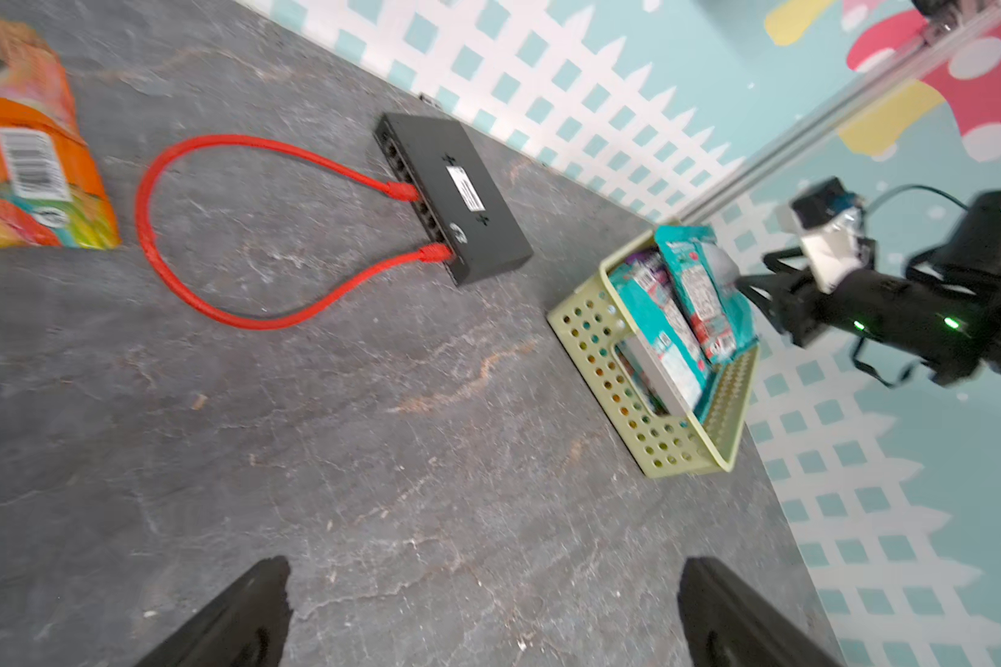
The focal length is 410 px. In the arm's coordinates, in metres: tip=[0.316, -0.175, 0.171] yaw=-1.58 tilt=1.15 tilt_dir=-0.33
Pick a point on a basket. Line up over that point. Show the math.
Basket: pixel (675, 445)
Where the gripper would land: (295, 615)
Offset right in the picture ≈ 0.302 m
Offset up in the picture ≈ 0.135 m
Picture right, in the arm's axes = (cos(yaw), sin(yaw)) = (cos(-1.58), sin(-1.58)) = (-0.009, -1.000)
Picture up, in the arm's axes = (-sin(yaw), cos(yaw)) = (1.000, -0.009)
Move = offset right × picture right + offset up × picture up = 0.302 × (-0.009, -1.000) + 0.135 × (1.000, -0.009) = (0.132, -0.303) m
Target = tip + move = (0.316, -0.175) + (0.132, -0.303) = (0.448, -0.478) m
Distance to move = √(0.132² + (-0.303)²) = 0.331 m
Lined up to begin with (within 0.02 m)? 0.331 ≥ 0.02, so no
